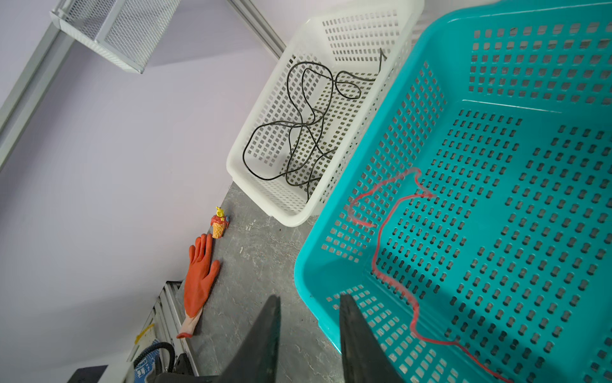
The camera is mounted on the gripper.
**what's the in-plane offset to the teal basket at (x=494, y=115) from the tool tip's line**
9.5 in right, 1.5 in up

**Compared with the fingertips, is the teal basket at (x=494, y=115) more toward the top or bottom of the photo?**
top

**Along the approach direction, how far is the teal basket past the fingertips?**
8.7 in

